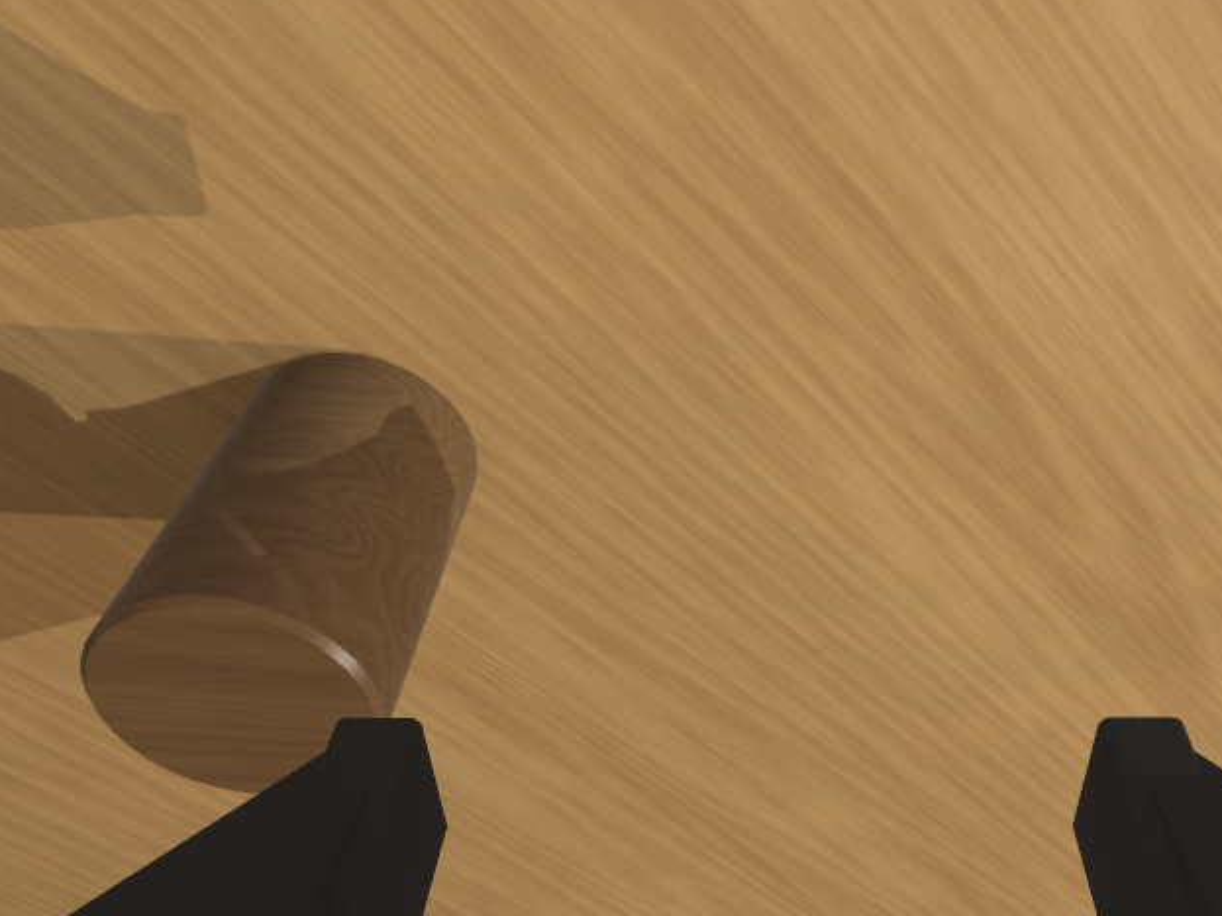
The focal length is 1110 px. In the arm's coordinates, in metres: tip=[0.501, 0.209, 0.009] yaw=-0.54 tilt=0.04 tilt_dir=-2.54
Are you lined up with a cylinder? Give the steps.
Cylinder: pixel (287, 575)
Going straight down, the gripper lands at: (771, 248)
Offset right in the image ≈ -0.069 m
Offset up in the image ≈ -0.024 m
Image right, in the arm's axes = (cos(yaw), sin(yaw)) = (cos(-0.54), sin(-0.54)) = (0.858, -0.514)
Image up, in the arm's axes = (-sin(yaw), cos(yaw)) = (0.514, 0.858)
Move = offset right × image right + offset up × image up = -0.069 × (0.858, -0.514) + (-0.024) × (0.514, 0.858) = (-0.072, 0.015) m
New position = tip + move = (0.501, 0.209) + (-0.072, 0.015) = (0.429, 0.224) m
Distance to move = √((-0.072)² + 0.015²) = 0.074 m
Lined up (within 0.02 m)? 0.074 ≥ 0.02, so no
